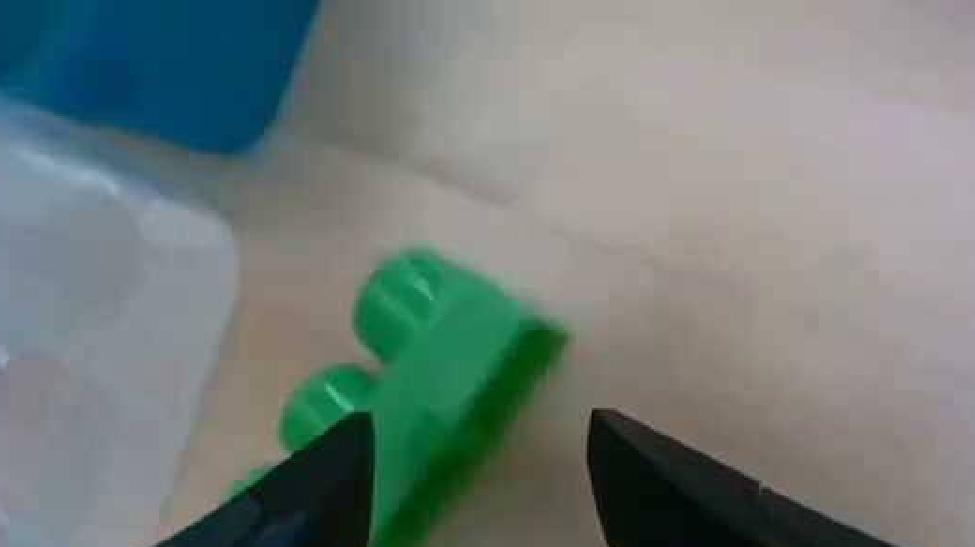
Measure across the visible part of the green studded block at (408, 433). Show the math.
Real size ≈ 4.2 cm
Edges: (318, 372), (470, 476)
Apparent size = √((470 − 318)² + (476 − 372)²) = 184 px
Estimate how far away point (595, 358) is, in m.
0.137
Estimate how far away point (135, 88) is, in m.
0.124
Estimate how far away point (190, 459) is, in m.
0.176
